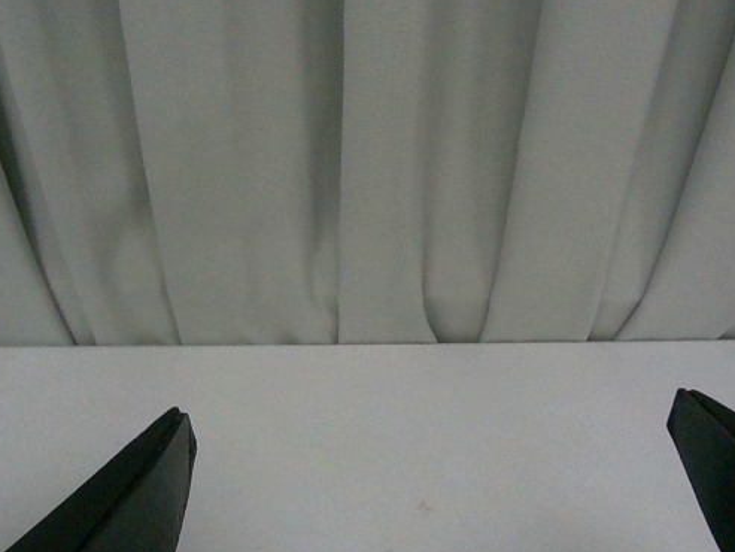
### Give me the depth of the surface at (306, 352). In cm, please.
53.4 cm

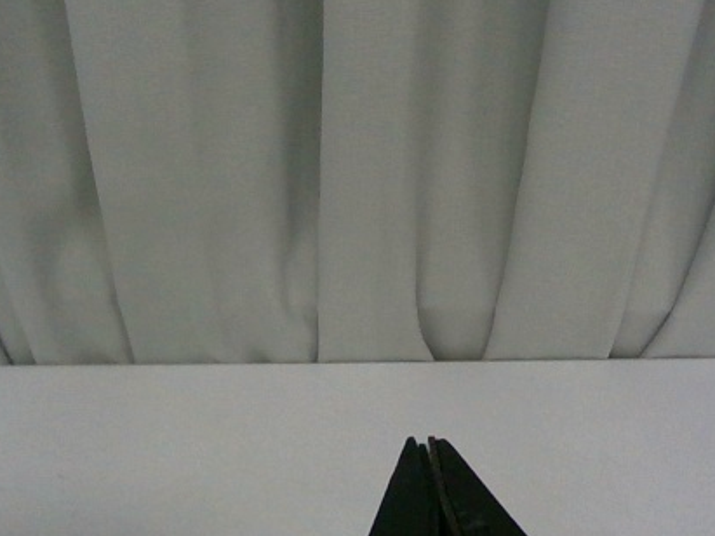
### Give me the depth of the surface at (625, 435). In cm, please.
47.4 cm

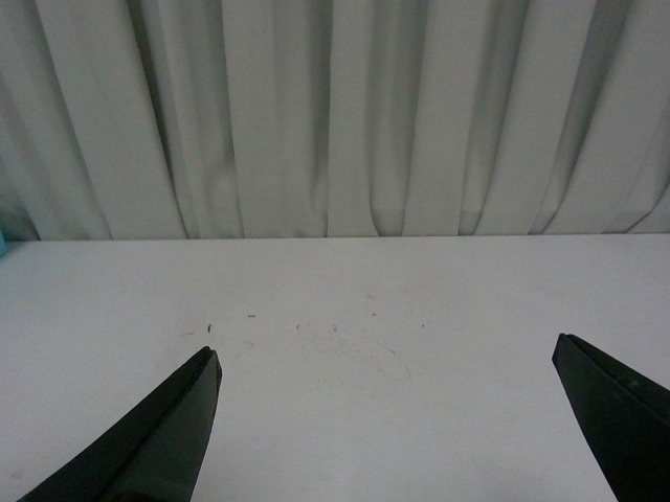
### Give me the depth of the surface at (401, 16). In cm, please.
51.4 cm

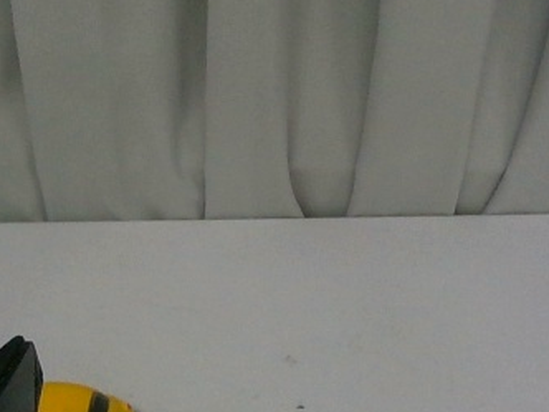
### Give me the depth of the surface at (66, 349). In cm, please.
45.7 cm

